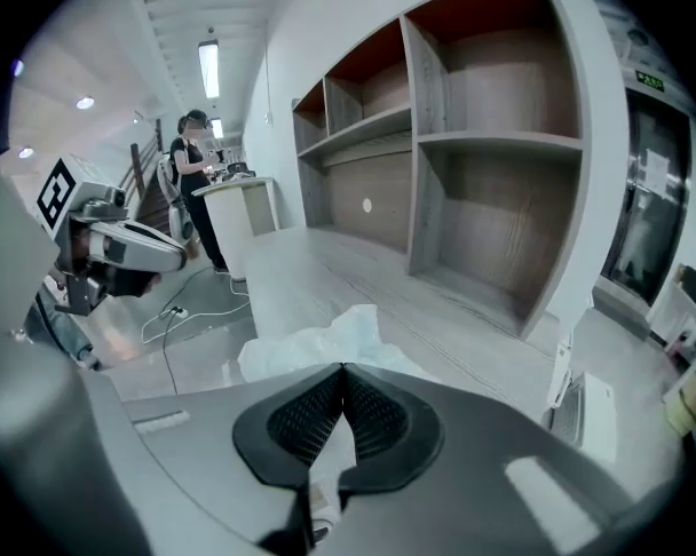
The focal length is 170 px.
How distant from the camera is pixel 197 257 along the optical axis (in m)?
1.918

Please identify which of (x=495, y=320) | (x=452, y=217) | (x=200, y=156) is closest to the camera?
(x=495, y=320)

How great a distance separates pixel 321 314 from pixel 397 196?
1.330 feet

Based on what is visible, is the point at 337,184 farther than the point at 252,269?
Yes

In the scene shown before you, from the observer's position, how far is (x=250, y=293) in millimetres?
348

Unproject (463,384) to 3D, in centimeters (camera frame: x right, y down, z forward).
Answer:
(13.3, 12.3, 15.9)

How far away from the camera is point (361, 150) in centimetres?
50.0

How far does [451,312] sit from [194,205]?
5.746 feet

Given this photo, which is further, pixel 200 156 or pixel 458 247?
pixel 200 156

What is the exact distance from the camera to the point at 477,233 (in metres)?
0.320

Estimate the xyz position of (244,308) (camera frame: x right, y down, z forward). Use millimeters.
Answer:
(-653, 192, 977)

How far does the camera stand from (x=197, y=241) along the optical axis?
2116 millimetres

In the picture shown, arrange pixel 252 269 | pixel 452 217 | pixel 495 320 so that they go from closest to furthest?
pixel 495 320 < pixel 452 217 < pixel 252 269

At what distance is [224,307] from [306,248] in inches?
33.51

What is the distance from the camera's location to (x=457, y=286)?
0.327 m

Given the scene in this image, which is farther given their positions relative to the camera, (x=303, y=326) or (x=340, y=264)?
(x=340, y=264)

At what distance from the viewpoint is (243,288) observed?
46.14 inches

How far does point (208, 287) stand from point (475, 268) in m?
1.712

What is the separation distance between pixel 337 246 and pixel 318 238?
5.23 inches

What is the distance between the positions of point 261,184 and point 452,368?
2.067m

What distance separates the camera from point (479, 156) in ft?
0.819

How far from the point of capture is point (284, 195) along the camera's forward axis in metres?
1.458

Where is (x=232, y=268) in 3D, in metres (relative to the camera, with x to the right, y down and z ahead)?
(-0.940, -0.081, 1.247)
